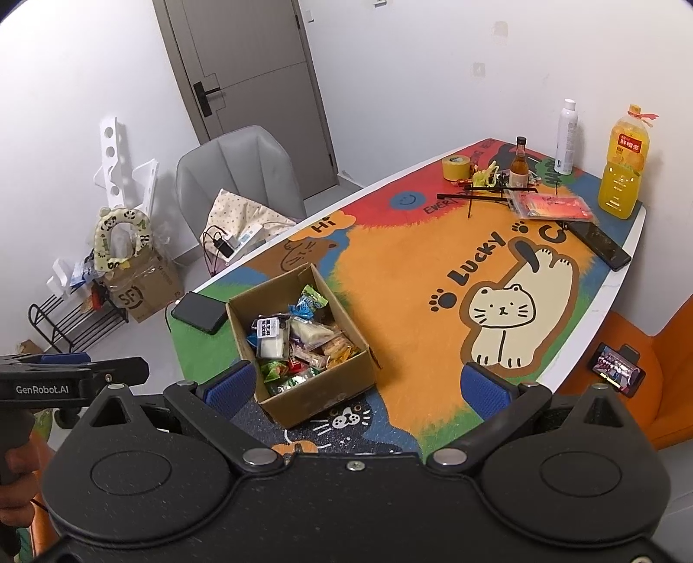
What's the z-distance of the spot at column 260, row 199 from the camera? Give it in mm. 1266
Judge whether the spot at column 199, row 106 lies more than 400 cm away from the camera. No
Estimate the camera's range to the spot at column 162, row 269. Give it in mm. 1699
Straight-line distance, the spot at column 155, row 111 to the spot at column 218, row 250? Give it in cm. 123.5
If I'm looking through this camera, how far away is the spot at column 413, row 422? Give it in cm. 41.4
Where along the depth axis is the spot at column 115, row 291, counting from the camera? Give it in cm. 156.5
